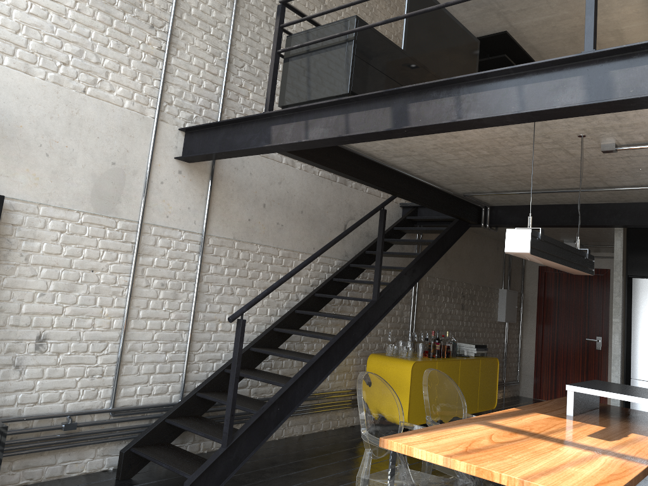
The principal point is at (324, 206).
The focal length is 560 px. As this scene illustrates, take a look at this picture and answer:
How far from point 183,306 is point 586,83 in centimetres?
322

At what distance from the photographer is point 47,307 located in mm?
3567

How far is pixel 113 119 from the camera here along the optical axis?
394 cm

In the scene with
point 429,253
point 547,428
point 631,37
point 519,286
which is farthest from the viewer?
point 519,286

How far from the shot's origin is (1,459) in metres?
2.71

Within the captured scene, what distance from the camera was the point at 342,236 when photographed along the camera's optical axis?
441 centimetres

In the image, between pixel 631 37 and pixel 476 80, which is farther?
pixel 631 37

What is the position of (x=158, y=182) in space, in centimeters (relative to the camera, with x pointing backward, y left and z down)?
(-421, 124, -18)

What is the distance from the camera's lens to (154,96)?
4.21m

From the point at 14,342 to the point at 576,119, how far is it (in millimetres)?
3591

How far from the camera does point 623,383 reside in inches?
235

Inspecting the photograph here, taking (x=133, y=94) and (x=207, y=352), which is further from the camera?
(x=207, y=352)

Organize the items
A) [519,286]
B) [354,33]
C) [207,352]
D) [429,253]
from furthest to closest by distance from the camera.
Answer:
[519,286]
[429,253]
[207,352]
[354,33]

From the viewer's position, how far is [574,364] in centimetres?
908

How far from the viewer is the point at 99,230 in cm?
384

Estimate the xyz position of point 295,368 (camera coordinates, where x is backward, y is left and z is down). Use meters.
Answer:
(-5.31, 0.27, 1.54)

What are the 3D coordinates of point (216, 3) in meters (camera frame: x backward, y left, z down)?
(-4.68, 0.90, -1.70)

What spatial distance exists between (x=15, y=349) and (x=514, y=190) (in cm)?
419

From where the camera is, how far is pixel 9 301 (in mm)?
3404

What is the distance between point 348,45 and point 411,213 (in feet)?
11.1

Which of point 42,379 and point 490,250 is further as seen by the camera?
point 490,250

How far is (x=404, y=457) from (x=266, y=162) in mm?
3045

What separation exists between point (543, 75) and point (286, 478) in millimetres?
3243
